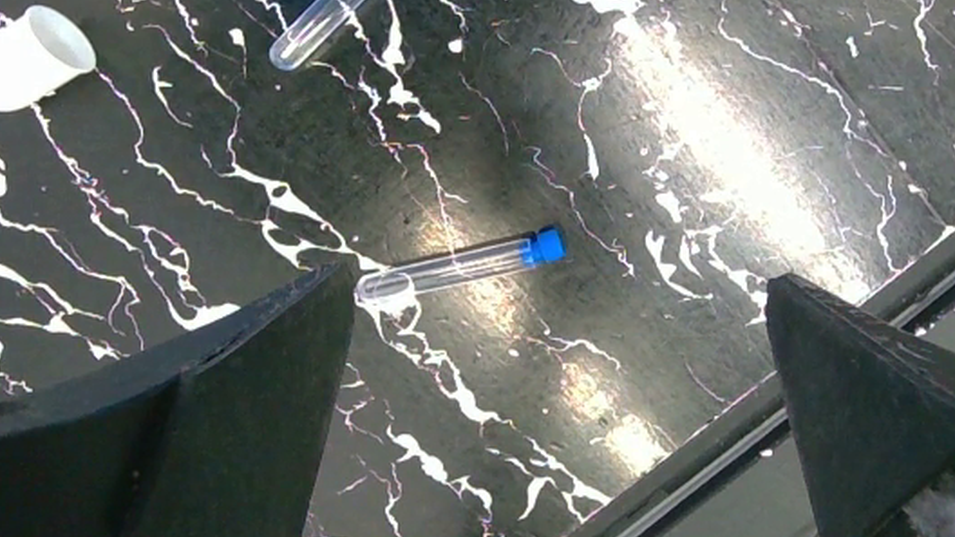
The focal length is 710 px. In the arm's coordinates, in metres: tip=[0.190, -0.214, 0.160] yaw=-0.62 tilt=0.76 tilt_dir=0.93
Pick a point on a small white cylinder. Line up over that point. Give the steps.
Small white cylinder: at (40, 51)
Where the gripper would land: (561, 202)
Error right in the picture ≈ -0.200 m
Error up in the picture ≈ 0.059 m
Picture right, in the arm's axes = (cos(yaw), sin(yaw)) = (cos(-0.62), sin(-0.62)) = (0.814, -0.581)
Picture up, in the arm's axes = (-sin(yaw), cos(yaw)) = (0.581, 0.814)
Move = error right × picture right + error up × picture up = -0.200 × (0.814, -0.581) + 0.059 × (0.581, 0.814) = (-0.129, 0.164) m
Target = tip + move = (0.190, -0.214) + (-0.129, 0.164) = (0.061, -0.050) m
Distance to move = √((-0.129)² + 0.164²) = 0.209 m
Already lined up (within 0.02 m)? 0.209 ≥ 0.02, so no
